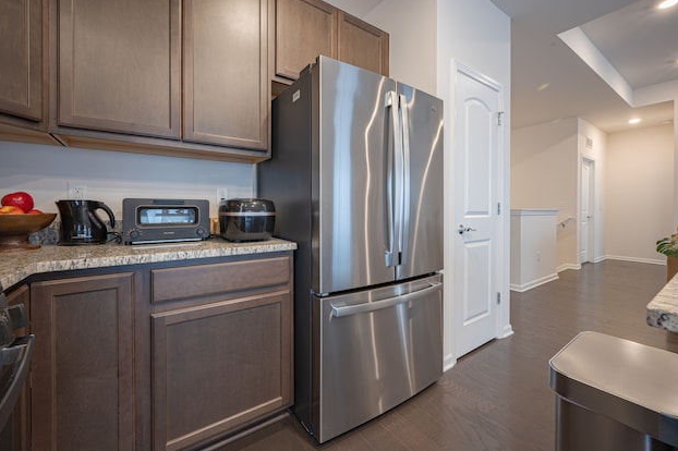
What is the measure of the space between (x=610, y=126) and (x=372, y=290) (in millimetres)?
7601

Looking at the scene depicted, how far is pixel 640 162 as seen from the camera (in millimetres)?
6206

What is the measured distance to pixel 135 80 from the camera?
4.81 ft

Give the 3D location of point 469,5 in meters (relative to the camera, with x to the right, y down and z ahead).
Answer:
(0.97, -1.64, 2.24)

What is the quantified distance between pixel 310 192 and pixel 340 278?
1.48 feet

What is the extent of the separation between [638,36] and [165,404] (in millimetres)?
5545

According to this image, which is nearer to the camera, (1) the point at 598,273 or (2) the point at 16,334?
(2) the point at 16,334

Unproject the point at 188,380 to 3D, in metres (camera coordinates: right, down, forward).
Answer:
(-0.66, 0.68, 1.31)

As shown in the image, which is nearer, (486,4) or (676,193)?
(486,4)

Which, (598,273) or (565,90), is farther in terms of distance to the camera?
(598,273)

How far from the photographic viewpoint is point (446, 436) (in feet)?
4.85

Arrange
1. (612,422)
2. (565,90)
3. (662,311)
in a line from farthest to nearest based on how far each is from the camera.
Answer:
(565,90) > (612,422) > (662,311)

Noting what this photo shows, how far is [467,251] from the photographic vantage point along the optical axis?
2.27 meters

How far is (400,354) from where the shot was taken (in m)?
1.67

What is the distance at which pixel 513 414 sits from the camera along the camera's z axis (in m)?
1.64

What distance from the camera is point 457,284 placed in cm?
219

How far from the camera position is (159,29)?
151 centimetres

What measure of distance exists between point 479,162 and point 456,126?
0.39 metres

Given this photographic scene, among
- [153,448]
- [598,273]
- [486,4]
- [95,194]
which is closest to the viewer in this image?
[153,448]

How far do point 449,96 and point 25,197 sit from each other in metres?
2.46

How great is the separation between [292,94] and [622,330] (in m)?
3.45

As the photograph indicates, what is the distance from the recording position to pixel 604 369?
2.48 feet

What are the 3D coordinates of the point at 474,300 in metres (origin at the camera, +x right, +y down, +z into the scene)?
(1.07, 0.59, 2.34)
